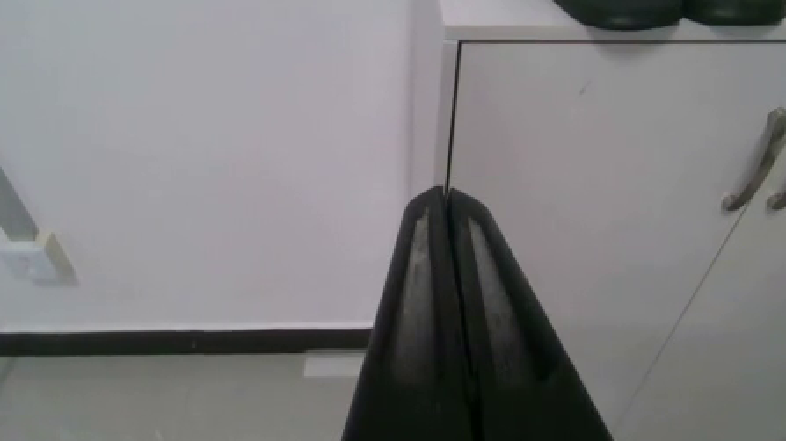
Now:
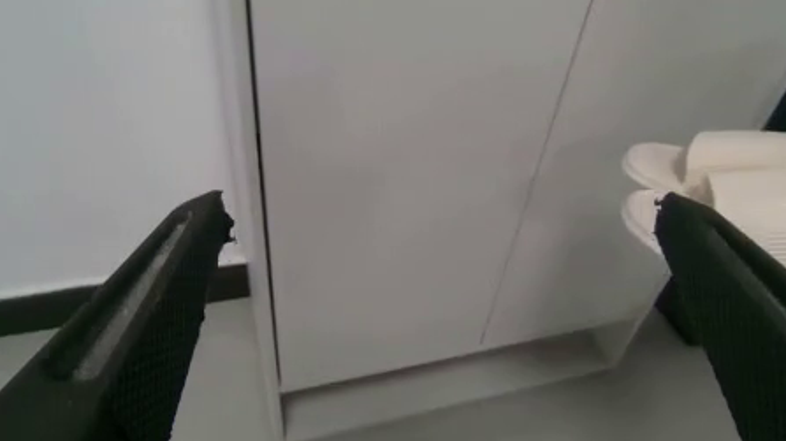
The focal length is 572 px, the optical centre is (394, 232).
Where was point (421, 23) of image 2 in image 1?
[575, 258]
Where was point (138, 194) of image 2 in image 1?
[333, 270]
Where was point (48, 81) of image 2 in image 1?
[286, 196]
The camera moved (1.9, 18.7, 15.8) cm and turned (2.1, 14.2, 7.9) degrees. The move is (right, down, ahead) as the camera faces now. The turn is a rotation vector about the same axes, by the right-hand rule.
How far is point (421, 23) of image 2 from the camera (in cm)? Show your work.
In image 1: (575, 258)
Lens distortion: small
Without the rotation = (575, 258) rotated by (-2.1, -14.2, -7.9) degrees = (431, 263)
Disparity in y = 263 - 23 = 240 px
Pixels from centre = 263 - 232 = 31 px
Depth = (focal length × move down - pixels from centre × move ahead) / disparity = (572 × 18.7 - 31 × 15.8) / 240 = (10696.4 - 489.8) / 240 = 10206.6 / 240 = 42.5 cm
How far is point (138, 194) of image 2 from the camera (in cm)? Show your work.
In image 1: (333, 270)
Lens distortion: small
Without the rotation = (333, 270) rotated by (-2.1, -14.2, -7.9) degrees = (190, 313)
Disparity in y = 313 - 194 = 119 px
Pixels from centre = 313 - 232 = 81 px
Depth = (focal length × move down - pixels from centre × move ahead) / disparity = (572 × 18.7 - 81 × 15.8) / 119 = (10696.4 - 1279.8) / 119 = 9416.6 / 119 = 79.1 cm
